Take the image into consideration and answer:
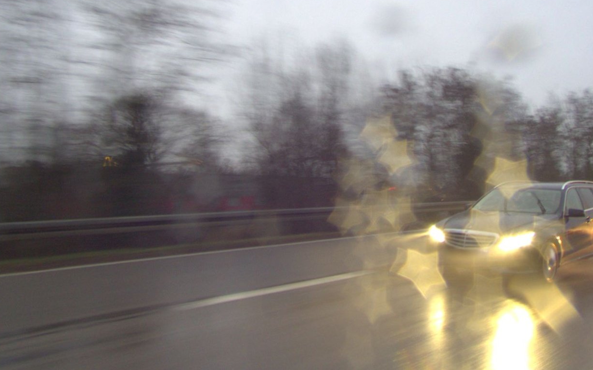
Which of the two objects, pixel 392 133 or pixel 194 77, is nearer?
pixel 194 77

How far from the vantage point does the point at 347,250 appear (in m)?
10.0

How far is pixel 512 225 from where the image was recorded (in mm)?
7145

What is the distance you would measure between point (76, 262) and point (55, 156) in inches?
129

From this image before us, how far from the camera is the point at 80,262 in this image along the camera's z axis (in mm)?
8306

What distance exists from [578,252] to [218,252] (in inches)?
247

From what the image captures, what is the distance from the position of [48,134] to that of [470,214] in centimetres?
881

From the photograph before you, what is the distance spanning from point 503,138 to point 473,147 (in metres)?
1.65

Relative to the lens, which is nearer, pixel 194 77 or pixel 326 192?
pixel 194 77

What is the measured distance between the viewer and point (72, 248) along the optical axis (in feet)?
36.8

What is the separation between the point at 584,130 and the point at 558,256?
30.6 meters

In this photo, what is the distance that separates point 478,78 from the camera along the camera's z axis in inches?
974

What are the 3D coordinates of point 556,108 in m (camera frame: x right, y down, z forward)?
(18.90, -5.39, 35.04)

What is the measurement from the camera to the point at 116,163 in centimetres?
1158

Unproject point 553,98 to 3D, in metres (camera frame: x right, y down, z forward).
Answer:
(18.73, -6.11, 35.16)

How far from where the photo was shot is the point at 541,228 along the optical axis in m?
7.02

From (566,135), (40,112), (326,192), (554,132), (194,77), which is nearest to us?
(40,112)

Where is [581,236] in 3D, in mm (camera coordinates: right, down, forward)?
(4505, 776, 7674)

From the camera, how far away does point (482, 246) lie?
725 cm

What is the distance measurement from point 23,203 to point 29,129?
161cm

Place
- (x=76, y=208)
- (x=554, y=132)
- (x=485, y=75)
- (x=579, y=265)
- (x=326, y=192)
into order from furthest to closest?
(x=554, y=132)
(x=485, y=75)
(x=326, y=192)
(x=76, y=208)
(x=579, y=265)

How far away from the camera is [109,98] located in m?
12.3

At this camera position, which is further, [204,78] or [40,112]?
[204,78]
